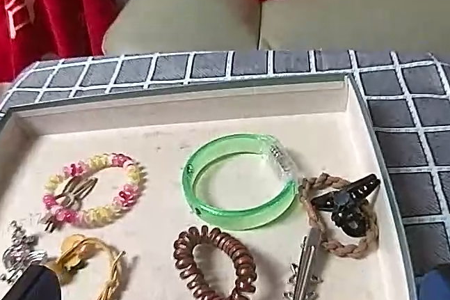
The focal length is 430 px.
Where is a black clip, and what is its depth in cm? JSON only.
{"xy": [341, 201], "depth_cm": 24.3}
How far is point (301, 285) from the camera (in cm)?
21.9
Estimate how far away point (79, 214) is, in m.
0.269
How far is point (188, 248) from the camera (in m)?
0.233
